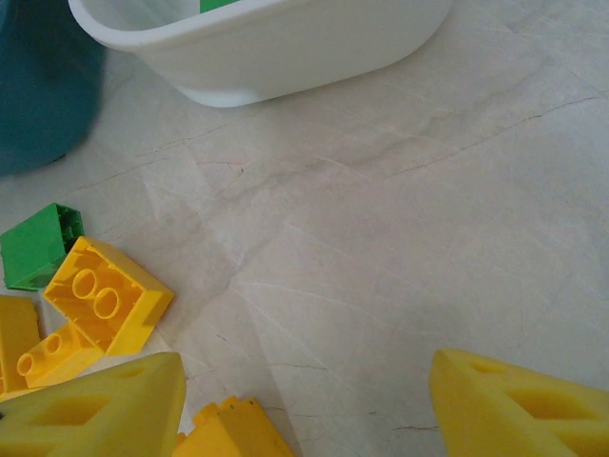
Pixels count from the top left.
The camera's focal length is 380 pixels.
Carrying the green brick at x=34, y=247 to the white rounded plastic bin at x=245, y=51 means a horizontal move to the right in the frame.
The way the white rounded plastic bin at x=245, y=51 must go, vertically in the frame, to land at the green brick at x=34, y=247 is down.
